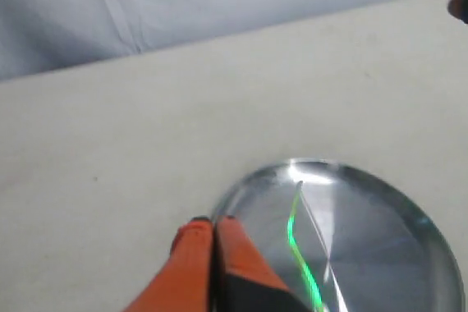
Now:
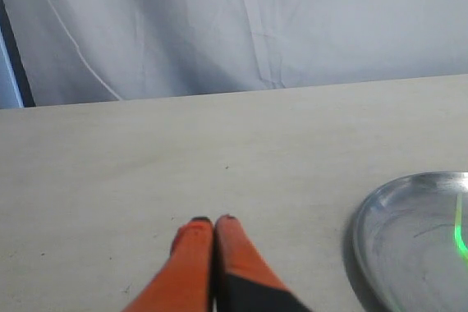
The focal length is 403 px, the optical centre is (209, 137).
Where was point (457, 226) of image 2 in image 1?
[291, 217]
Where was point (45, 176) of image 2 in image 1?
out of view
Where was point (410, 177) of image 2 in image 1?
[256, 172]
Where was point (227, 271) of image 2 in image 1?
on the gripper
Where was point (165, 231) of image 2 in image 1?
[41, 273]
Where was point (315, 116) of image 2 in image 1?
[180, 92]
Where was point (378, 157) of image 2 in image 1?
[234, 143]
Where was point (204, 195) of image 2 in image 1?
[76, 219]
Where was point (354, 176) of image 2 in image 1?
[213, 170]
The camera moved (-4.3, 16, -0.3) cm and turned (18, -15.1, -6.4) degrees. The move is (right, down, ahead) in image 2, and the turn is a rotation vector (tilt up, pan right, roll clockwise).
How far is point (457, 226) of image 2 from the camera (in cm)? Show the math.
Match in image 1: (291, 217)
Lens distortion: small
With the camera's turn undone = (291, 217) rotated by (-18, 15.1, 6.4) degrees = (412, 398)
Parallax in y = 398 - 226 = 172 px
Pixels from centre = 398 - 137 = 261 px
Depth = (focal length * move down - pixels from centre * move ahead) / parallax = (403 * 16 - 261 * (-0.3)) / 172 = (6448 - (-78.3)) / 172 = 6526.3 / 172 = 37.9 cm
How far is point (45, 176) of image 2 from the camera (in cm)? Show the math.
Match in image 1: out of view, so can't triangulate
Estimated depth ~ 48.2 cm
